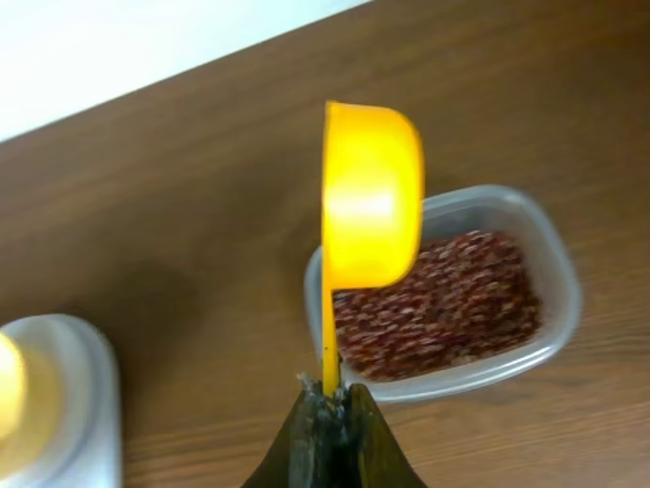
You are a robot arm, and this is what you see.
Question: Estimate the distance between the camera and pixel <161, 434>. Measure in centimeters. A rough figure will do. Just the number.
Answer: 36

Question: Estimate the distance between the camera and pixel <440, 176>. Measure in centimeters. A rough figure will do. Just the number.
Answer: 38

Question: Estimate the distance between the camera and pixel <425, 442>. Measure in centimeters. A rough figure will do. Just the number.
Answer: 31

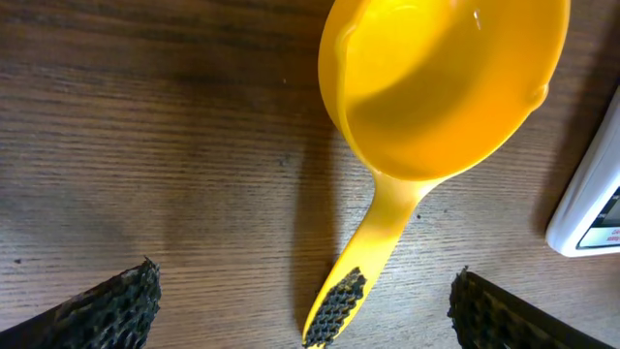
Question: Estimate the distance between the camera and pixel <441, 230>. Measure in centimeters. A rough figure will do. Just the number.
Answer: 14

Question: Estimate the distance between the camera and pixel <603, 248>. Measure in centimeters. A rough figure will do. Just the number.
Answer: 17

Question: Estimate the distance between the camera and pixel <60, 108>. Measure in centimeters. A rough figure will do. Just the number.
Answer: 8

